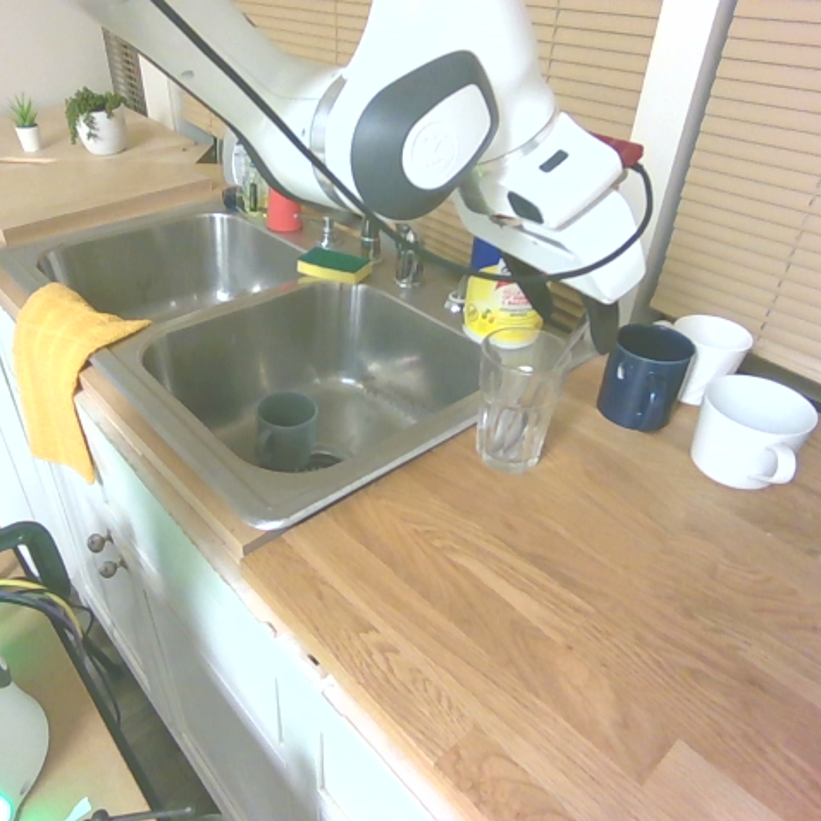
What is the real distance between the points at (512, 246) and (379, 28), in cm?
22.9
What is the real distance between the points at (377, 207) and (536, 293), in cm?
27.1
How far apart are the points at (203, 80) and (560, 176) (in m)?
0.242
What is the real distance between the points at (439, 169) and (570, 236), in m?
0.110
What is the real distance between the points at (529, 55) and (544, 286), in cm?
24.4
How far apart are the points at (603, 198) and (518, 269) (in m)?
0.161
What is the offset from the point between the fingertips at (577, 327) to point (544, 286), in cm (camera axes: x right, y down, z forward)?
-2.6, -4.1, 1.3
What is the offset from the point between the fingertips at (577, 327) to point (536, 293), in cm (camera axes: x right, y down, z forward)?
-3.4, -3.4, 1.3
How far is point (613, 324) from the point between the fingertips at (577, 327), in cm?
6.0
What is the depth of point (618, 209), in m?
0.455
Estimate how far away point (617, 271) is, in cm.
47.2
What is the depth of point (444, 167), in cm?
41.2
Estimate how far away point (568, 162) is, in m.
0.451
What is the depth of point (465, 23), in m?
0.403
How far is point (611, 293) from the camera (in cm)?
48.1
